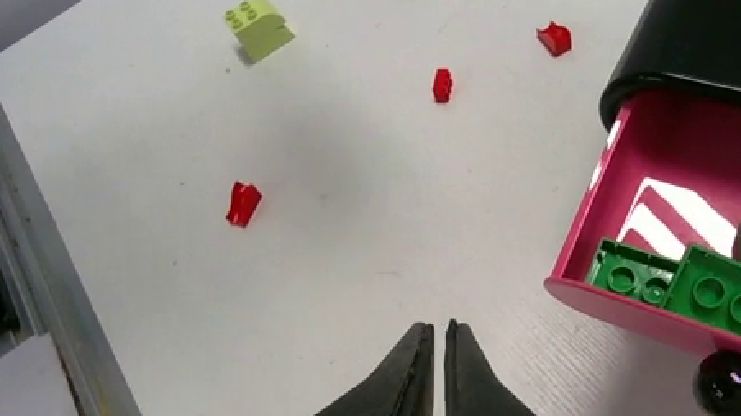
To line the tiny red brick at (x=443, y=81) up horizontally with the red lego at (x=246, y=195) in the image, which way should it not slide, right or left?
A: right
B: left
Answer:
A
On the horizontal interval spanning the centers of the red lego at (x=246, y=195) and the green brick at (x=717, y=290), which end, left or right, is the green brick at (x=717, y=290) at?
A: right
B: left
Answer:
A
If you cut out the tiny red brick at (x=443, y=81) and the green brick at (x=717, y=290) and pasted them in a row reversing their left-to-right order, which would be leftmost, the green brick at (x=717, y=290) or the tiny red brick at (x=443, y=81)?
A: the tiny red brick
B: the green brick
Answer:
B
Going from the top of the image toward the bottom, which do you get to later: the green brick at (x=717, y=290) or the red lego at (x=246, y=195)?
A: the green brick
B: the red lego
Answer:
A
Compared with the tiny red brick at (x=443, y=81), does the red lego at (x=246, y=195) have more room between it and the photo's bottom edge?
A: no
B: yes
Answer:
A
